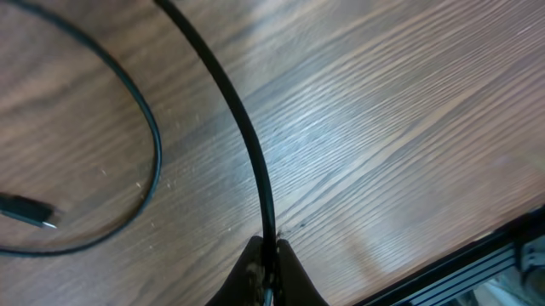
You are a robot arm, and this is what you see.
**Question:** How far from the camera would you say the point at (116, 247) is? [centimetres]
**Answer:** 21.4 centimetres

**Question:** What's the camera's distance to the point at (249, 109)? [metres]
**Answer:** 0.178 metres

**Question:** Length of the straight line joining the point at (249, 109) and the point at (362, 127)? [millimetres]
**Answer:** 86 millimetres

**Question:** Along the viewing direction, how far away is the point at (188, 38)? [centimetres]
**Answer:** 14.7 centimetres

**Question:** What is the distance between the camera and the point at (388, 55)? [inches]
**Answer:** 7.0 inches

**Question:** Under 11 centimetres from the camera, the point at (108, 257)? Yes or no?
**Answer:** no

